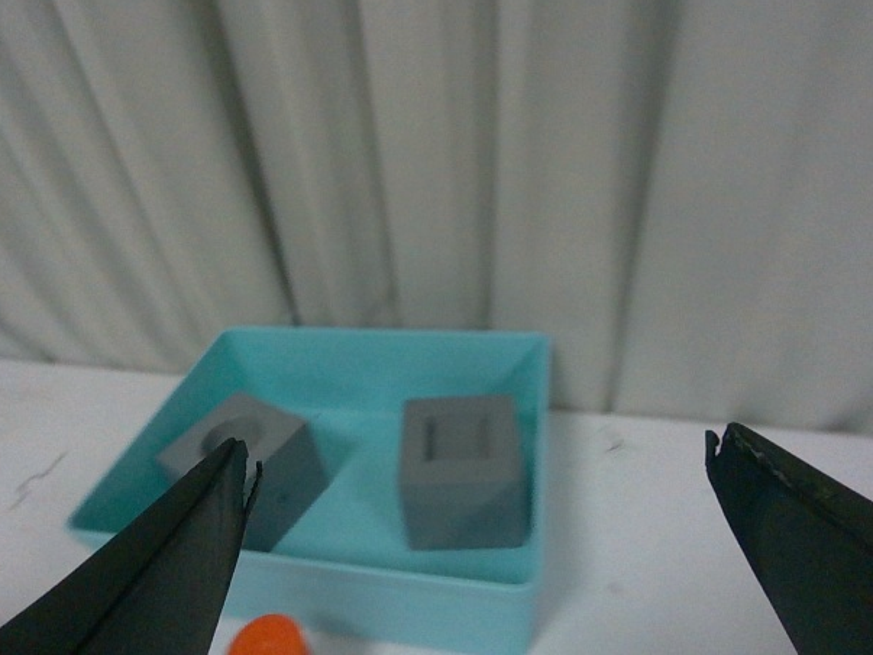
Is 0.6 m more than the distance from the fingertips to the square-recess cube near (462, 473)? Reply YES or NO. YES
